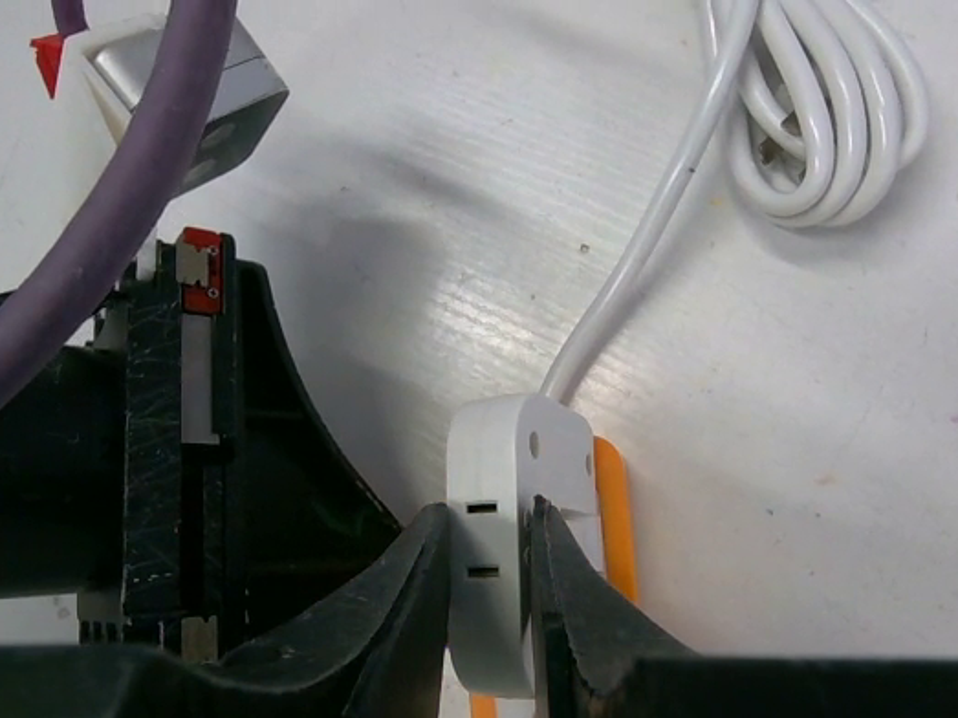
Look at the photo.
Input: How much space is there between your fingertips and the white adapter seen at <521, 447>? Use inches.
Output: 0.7in
